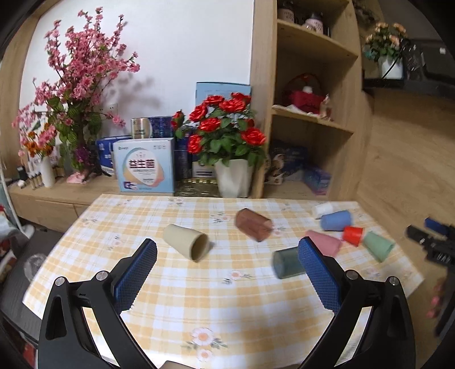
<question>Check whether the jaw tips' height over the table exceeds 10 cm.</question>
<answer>yes</answer>
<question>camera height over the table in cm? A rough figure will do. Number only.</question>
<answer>33</answer>
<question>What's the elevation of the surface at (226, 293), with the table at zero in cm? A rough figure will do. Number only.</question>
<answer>0</answer>
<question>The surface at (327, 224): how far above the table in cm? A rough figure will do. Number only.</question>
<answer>3</answer>
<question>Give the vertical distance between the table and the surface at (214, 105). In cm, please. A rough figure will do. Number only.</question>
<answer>35</answer>
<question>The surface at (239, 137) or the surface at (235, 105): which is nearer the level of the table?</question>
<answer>surface at (239, 137)</answer>
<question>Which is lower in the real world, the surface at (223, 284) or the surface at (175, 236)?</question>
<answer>surface at (223, 284)</answer>
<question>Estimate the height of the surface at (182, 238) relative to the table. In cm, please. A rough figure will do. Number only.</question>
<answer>6</answer>
